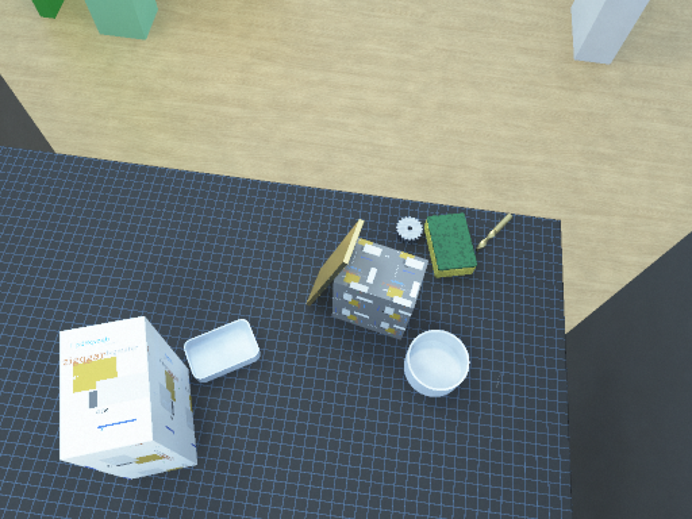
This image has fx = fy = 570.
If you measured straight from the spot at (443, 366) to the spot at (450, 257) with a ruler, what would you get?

16.0 cm

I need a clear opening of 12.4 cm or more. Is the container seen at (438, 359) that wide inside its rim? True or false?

false

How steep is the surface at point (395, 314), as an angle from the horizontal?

90°

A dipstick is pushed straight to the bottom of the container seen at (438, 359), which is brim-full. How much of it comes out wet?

3.8 cm

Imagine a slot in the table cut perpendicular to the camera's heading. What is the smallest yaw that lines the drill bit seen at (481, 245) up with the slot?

46°

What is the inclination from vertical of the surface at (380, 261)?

90°

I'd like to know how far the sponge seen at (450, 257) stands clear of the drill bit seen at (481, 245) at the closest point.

1.1 cm

